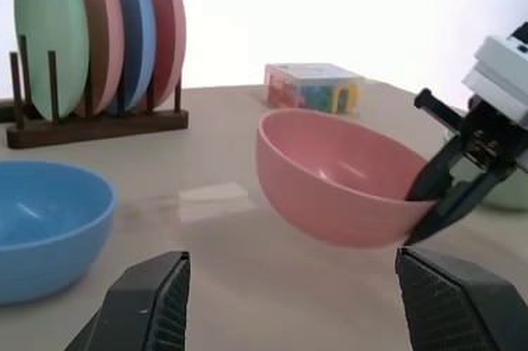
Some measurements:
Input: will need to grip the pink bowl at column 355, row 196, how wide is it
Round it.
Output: Approximately 0.12 m.
